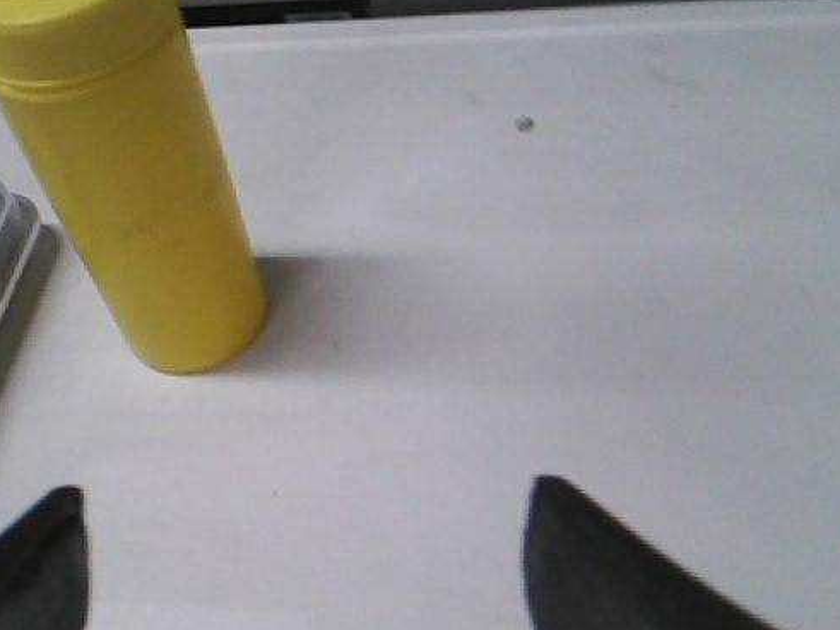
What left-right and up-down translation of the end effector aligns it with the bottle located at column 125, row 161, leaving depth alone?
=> 2.2 inches to the left, 1.1 inches up.
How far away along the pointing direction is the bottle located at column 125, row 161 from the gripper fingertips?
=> 5.7 inches.
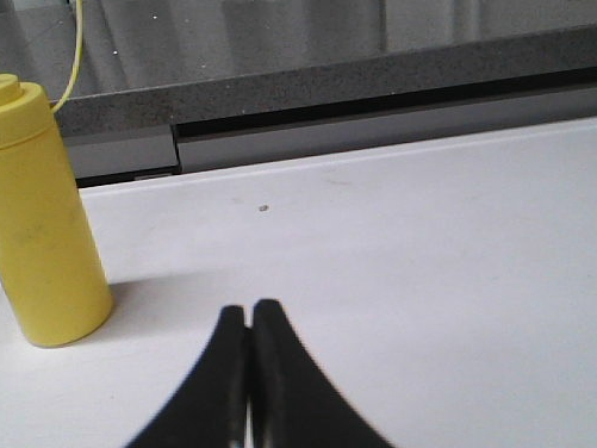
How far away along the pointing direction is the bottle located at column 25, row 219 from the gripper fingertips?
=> 8.2 inches.
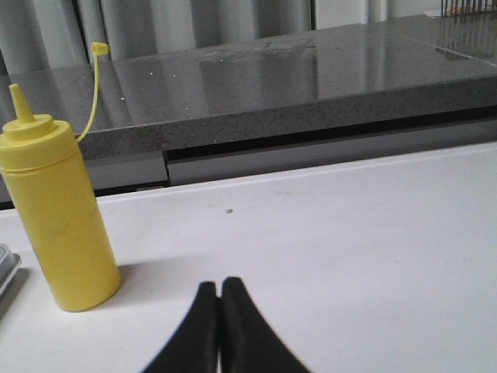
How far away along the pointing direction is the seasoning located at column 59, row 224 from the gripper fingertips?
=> 8.1 inches.
